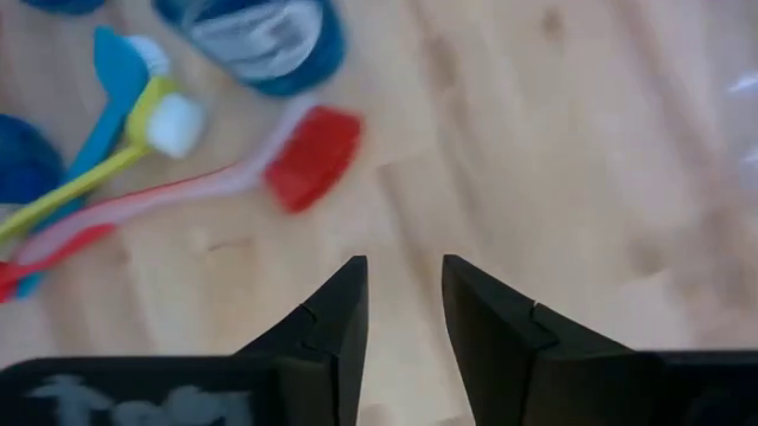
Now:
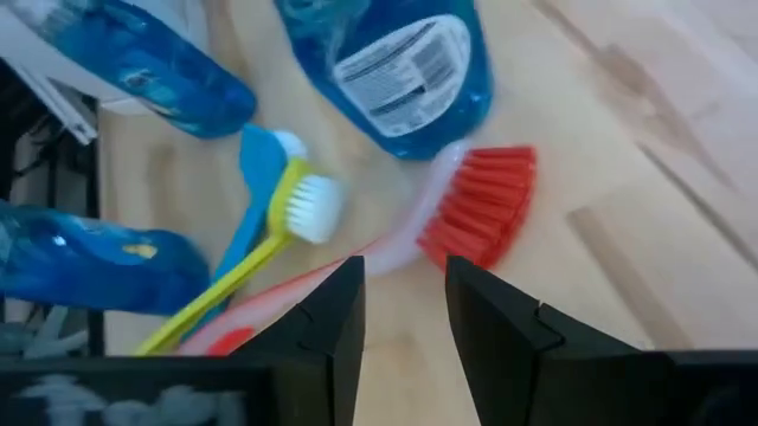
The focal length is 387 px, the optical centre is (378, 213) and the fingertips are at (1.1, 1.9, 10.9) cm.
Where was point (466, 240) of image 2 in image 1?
[297, 179]
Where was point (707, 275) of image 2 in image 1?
[449, 223]
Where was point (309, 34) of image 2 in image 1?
out of view
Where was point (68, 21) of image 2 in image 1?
out of view
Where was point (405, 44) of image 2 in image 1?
[260, 20]
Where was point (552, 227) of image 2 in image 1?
[364, 176]
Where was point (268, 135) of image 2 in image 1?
[126, 41]
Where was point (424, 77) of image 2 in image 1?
[277, 42]
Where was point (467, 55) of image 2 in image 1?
[317, 29]
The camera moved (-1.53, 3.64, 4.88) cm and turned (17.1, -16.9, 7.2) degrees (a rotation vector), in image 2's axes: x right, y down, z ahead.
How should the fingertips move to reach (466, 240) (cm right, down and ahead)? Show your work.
Same point in image 1: (297, 179)
Lens distortion: small
Corrected for the turn = (297, 179) rotated by (-17.1, 16.9, -7.2) degrees = (416, 299)
Shift in y = 299 - 240 = 59 px
Pixels from centre = 299 - 213 = 86 px
Depth = (focal length * move down - pixels from centre * move ahead) / shift = (387 * 3.64 - 86 * 4.88) / 59 = (1408.68 - 419.68) / 59 = 989 / 59 = 16.8 cm
Right of the camera = (x - centre x) * depth / focal length = (466 - 378) * 16.8 / 387 = 3.8 cm
Down from the camera = (y - centre y) * depth / focal length = (240 - 213) * 16.8 / 387 = 1.2 cm
From the fingertips = (right, down, depth) - fingertips = (3.8, 1.2, 16.8) - (1.1, 1.9, 10.9) = (2.7, -0.7, 5.9) cm
Would the fingertips close on that exact spot? no
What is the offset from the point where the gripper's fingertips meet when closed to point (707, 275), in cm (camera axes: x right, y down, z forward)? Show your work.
Same point in image 1: (449, 223)
Lens distortion: small
Corrected for the turn = (449, 223) rotated by (-17.1, 16.9, -7.2) degrees = (595, 333)
Shift in x = 595 - 707 = -112 px
Pixels from centre = 595 - 378 = 217 px
Depth = (focal length * move right - pixels from centre * move ahead) / shift = (387 * (-1.53) - 217 * 4.88) / (-112) = (-592.11 - 1058.96) / (-112) = -1651.07 / (-112) = 14.7 cm
Right of the camera: about 12.7 cm
Down from the camera: about 2.4 cm
From the fingertips = (right, down, depth) - fingertips = (12.7, 2.4, 14.7) - (1.1, 1.9, 10.9) = (11.6, 0.5, 3.8) cm
Would the fingertips close on that exact spot? no
